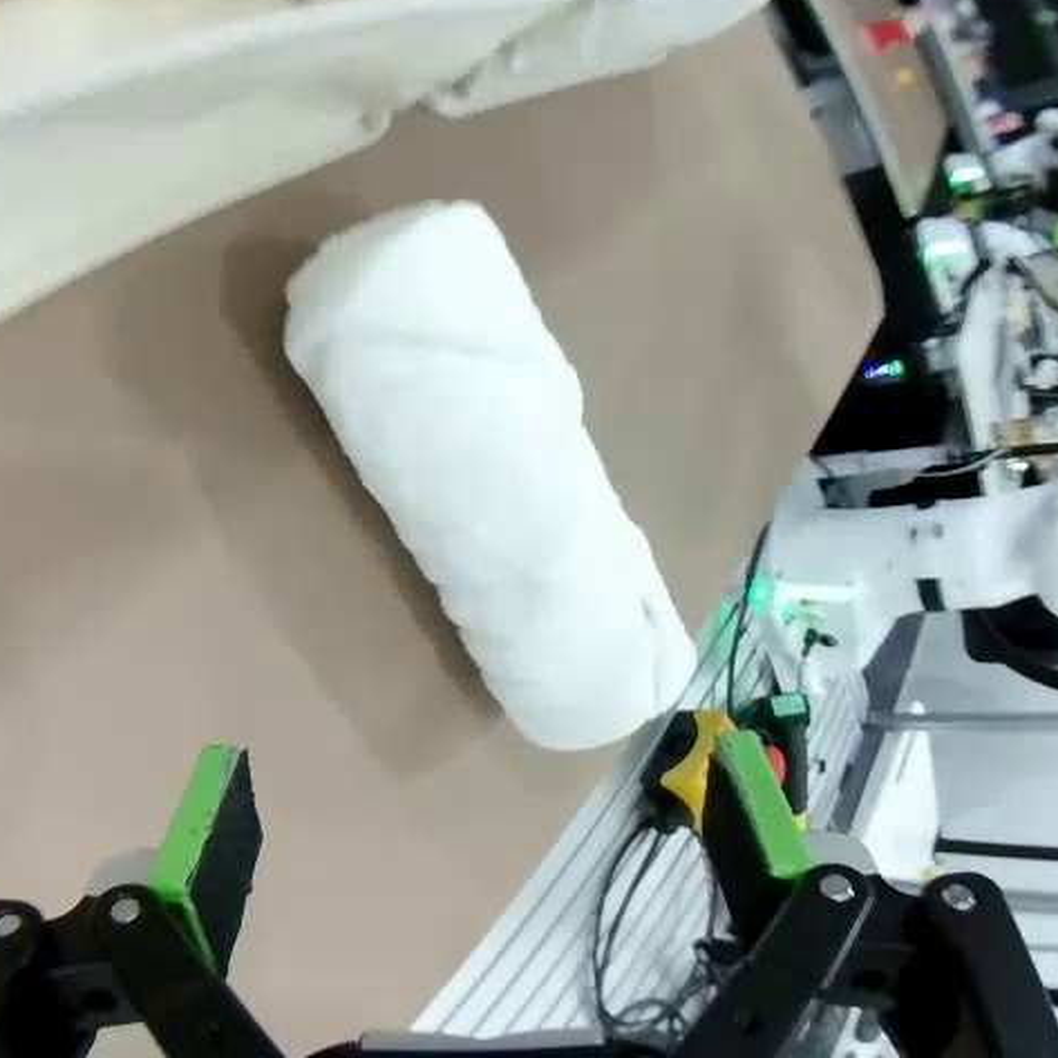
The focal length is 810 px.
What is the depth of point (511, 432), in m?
0.258
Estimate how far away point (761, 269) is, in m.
0.569
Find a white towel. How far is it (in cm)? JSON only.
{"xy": [482, 535], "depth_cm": 27.0}
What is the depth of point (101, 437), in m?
0.239
